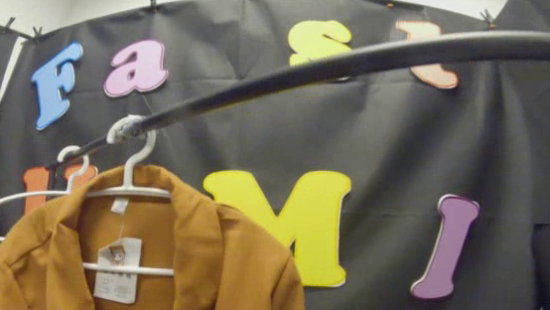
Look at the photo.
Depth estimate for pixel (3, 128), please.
870 millimetres, roughly.
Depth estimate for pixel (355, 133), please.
803 millimetres, roughly.
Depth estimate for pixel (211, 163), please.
797 millimetres, roughly.
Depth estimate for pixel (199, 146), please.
816 millimetres, roughly.
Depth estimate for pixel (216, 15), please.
961 millimetres, roughly.
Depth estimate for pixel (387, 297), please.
669 millimetres, roughly.
